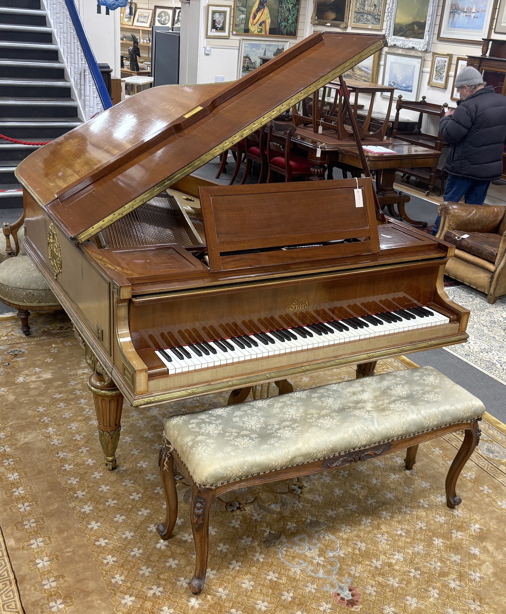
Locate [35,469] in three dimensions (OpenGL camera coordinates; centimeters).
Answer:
(-107, -80, -301)

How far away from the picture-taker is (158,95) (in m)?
3.88

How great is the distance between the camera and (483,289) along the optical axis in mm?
5508

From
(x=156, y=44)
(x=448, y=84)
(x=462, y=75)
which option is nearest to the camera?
(x=462, y=75)

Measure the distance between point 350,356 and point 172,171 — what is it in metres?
1.15

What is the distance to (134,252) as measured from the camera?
263 cm

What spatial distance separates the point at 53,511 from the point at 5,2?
24.9 ft

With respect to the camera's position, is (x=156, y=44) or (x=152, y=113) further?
(x=156, y=44)

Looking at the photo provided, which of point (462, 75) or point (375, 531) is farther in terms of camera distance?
point (462, 75)

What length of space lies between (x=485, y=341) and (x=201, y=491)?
11.1 ft

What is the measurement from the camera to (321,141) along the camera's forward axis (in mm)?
6848

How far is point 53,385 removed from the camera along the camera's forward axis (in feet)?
12.2

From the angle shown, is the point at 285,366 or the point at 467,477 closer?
the point at 285,366

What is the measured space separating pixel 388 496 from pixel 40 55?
23.8 feet

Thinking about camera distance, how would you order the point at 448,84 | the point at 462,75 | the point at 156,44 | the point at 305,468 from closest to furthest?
1. the point at 305,468
2. the point at 462,75
3. the point at 448,84
4. the point at 156,44

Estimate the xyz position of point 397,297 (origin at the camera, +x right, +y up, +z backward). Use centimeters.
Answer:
(72, 5, -303)

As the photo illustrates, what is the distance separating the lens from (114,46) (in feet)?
31.7

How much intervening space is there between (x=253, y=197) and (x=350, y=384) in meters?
0.99

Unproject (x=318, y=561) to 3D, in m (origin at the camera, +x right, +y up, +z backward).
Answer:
(0.28, -1.09, -2.61)

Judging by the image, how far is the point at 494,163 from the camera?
6422 millimetres

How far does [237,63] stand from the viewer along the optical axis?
36.4 feet

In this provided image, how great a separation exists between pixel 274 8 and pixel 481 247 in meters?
7.59

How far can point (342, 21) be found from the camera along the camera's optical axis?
10648mm
